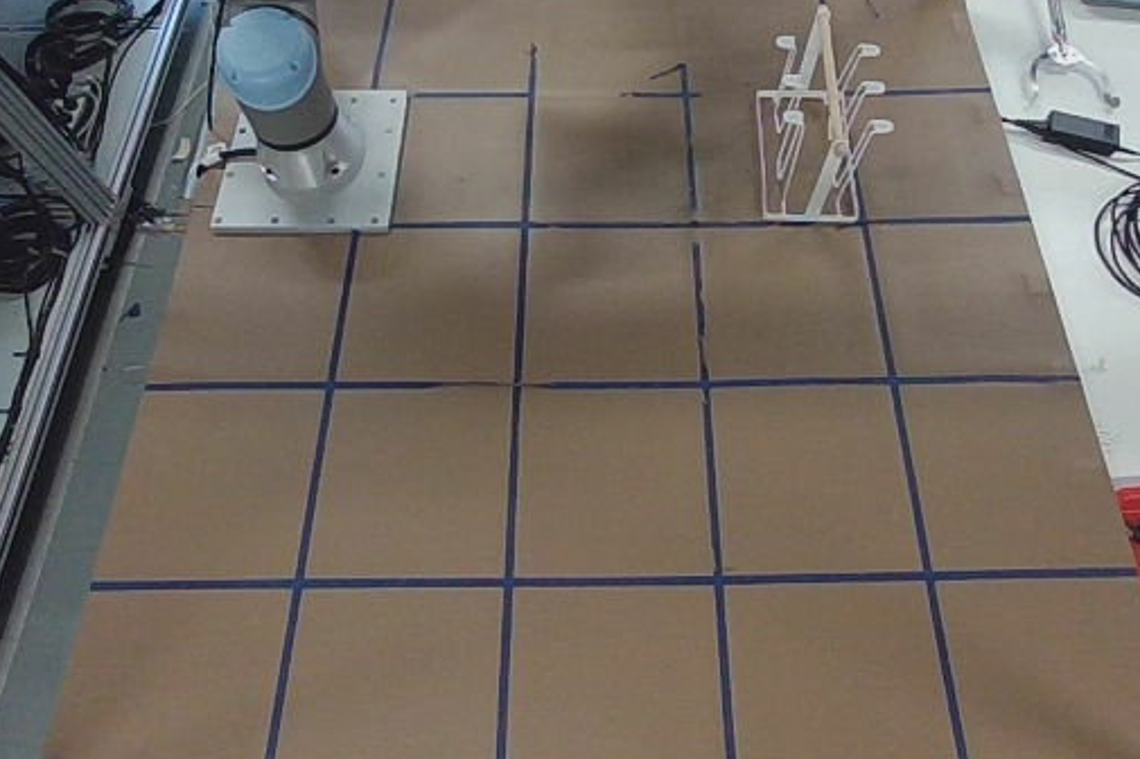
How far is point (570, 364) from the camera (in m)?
1.079
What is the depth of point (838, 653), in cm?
90.6
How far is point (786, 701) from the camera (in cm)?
88.4
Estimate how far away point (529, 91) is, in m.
1.303
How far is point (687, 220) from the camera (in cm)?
118.3
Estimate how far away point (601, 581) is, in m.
0.945
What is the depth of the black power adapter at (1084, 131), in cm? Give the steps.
Edges: (1049, 124), (1120, 138)
True size ≈ 11.1 cm
Size in pixels = √((1120 − 1049)² + (138 − 124)²) = 72 px
Focal length ≈ 830 px
Distance = focal length × true size ÷ size in pixels = 830 × 11.1 ÷ 72 = 128.0 cm
